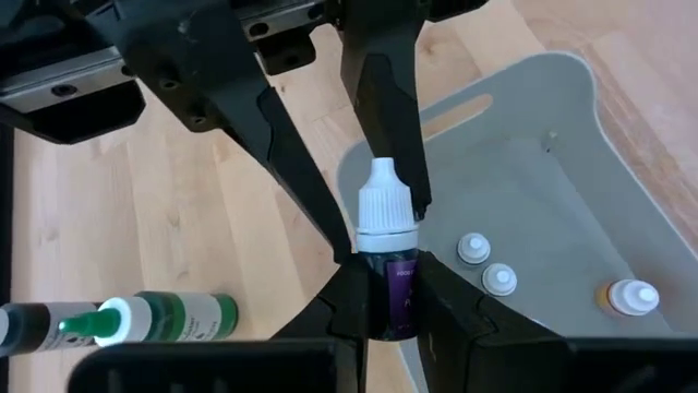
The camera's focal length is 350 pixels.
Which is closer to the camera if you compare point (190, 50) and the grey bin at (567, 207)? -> point (190, 50)
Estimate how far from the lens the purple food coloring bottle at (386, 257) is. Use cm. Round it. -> 9
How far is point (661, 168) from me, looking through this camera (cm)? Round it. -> 21
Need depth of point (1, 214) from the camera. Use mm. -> 374
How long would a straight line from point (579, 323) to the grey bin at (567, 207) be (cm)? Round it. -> 7
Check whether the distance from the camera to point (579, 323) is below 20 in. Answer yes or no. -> yes
